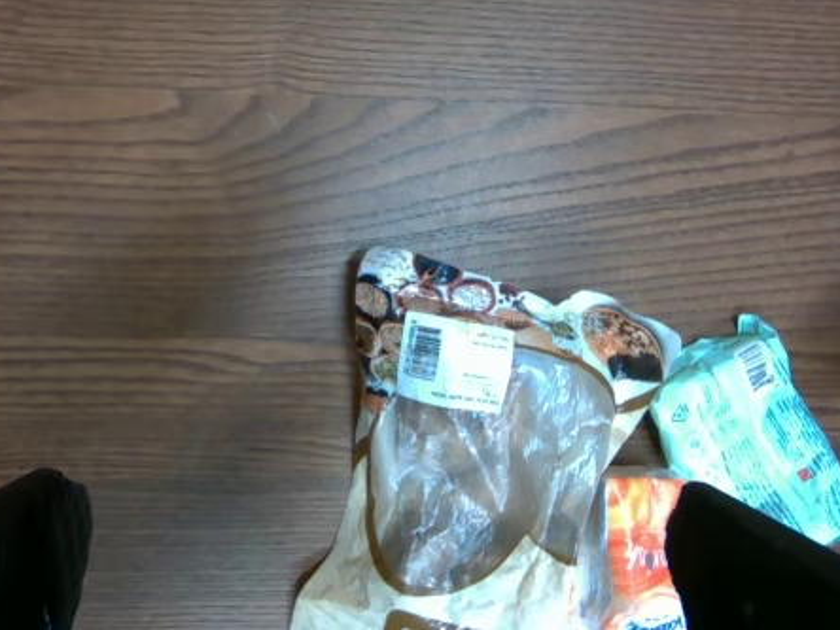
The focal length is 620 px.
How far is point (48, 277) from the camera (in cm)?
29.8
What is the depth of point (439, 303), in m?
0.273
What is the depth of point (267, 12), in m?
0.302
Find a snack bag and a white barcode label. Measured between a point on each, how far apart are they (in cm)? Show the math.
Snack bag: at (504, 373), depth ~ 27.0 cm
White barcode label: at (456, 354), depth ~ 27.0 cm
Difference across the image ~ 2.2 cm
Depth difference = 27.0 - 27.0 = 0.0 cm
Straight-line distance = sqrt(difference across the image**2 + depth difference**2) = sqrt(2.2**2 + 0.0**2) = 2.2 cm
